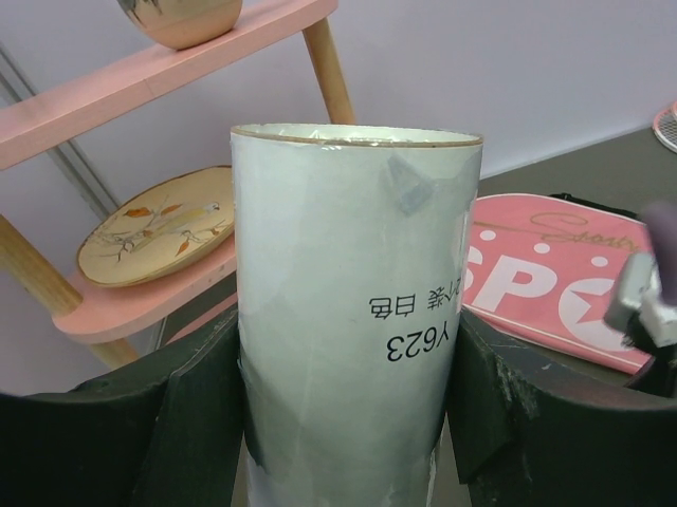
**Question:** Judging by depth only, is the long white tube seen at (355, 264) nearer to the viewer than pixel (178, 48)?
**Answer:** yes

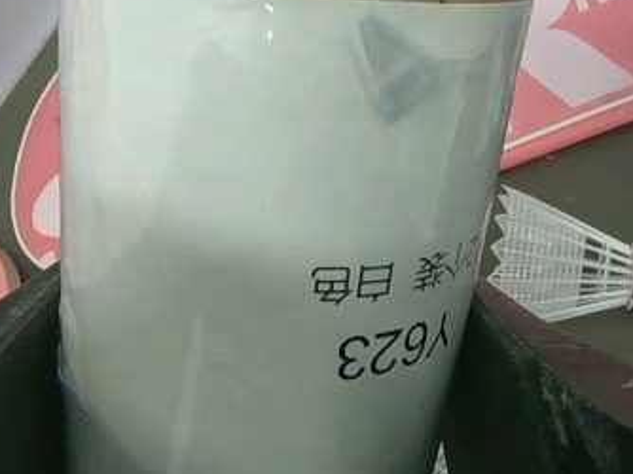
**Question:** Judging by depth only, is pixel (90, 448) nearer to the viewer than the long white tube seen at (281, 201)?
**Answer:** no

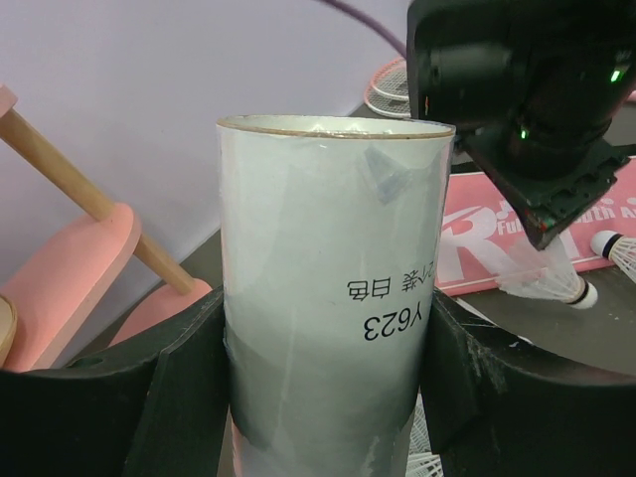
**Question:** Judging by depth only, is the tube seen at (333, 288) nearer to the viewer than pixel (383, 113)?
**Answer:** yes

